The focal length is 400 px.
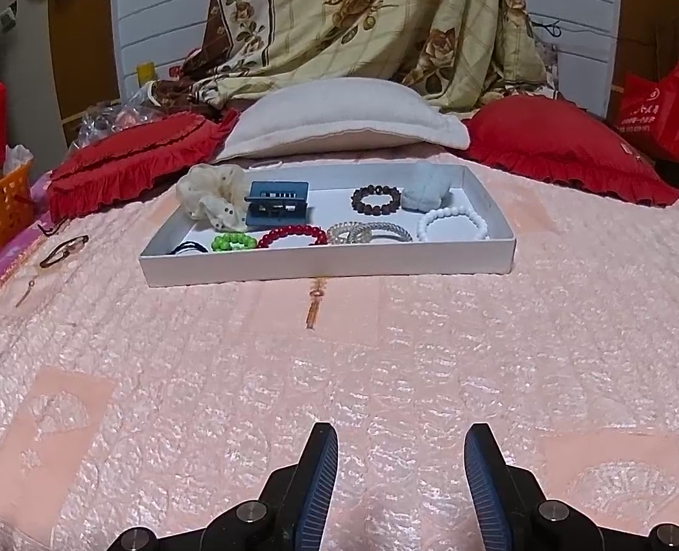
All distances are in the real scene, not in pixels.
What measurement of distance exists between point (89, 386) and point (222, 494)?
15.0 centimetres

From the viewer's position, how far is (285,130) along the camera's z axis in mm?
601

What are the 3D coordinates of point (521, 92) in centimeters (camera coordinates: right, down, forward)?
(51.6, -57.4, 102.6)

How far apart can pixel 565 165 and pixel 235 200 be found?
468mm

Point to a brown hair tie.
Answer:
(63, 252)

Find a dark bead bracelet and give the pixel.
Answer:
(376, 199)

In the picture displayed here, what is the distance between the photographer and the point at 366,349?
26.2cm

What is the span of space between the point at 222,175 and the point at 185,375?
278 mm

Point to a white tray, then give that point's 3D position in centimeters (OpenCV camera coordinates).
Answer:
(326,267), at (-1.1, -0.7, 33.4)

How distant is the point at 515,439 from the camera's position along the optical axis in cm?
19.0

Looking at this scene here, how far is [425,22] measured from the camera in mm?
938

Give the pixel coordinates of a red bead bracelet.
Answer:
(294,236)

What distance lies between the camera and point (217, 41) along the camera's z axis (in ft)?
3.372

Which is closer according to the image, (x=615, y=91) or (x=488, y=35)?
(x=488, y=35)

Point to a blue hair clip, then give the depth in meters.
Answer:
(277,199), 0.413 meters

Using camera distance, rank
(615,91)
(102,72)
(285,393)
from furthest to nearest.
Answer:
(102,72), (615,91), (285,393)

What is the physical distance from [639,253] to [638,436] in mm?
262

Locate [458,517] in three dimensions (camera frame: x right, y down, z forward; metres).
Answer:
(0.054, 0.113, 0.157)

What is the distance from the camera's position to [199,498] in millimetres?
176

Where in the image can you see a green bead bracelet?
[233, 242]

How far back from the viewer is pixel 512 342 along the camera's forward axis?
0.254 m

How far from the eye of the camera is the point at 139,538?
0.203 ft

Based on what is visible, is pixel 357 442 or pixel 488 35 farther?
pixel 488 35
